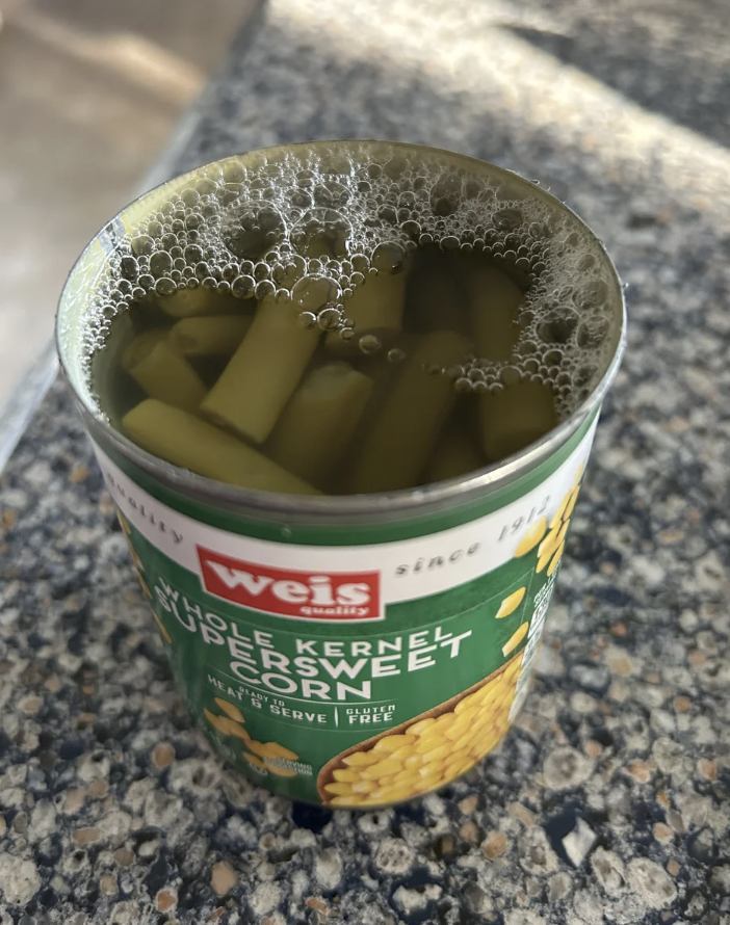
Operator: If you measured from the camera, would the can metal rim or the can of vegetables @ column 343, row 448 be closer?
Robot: The can metal rim.
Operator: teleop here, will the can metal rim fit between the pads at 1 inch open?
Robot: No.
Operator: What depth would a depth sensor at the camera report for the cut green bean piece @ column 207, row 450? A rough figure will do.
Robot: Around 8 inches.
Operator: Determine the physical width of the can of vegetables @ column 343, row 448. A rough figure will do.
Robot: Around 3 inches.
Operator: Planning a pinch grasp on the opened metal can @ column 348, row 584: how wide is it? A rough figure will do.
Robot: Around 3 inches.
